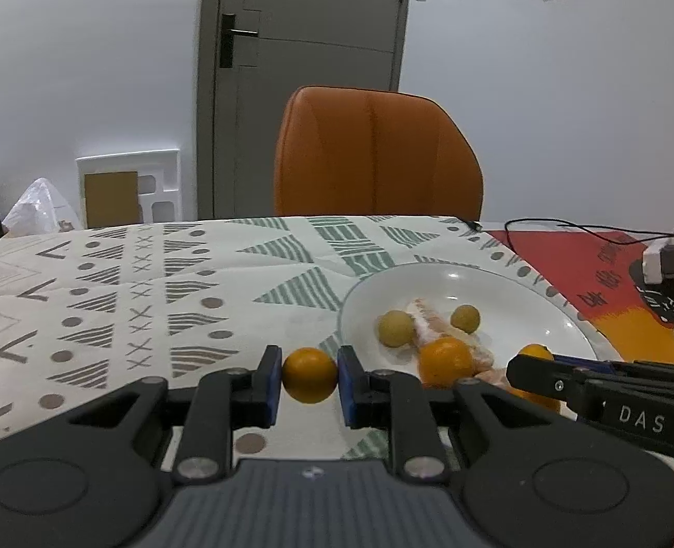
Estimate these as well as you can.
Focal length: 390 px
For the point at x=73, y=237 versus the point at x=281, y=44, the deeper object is the point at x=281, y=44.
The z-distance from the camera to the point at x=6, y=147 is 1123 mm.
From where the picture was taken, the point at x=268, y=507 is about 50 mm away.
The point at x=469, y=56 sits 1132 mm from the camera.
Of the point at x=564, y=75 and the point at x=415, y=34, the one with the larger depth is the point at x=415, y=34.
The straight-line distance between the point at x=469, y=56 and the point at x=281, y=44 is 741 mm.
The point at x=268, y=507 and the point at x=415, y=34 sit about 1751 mm from each other.
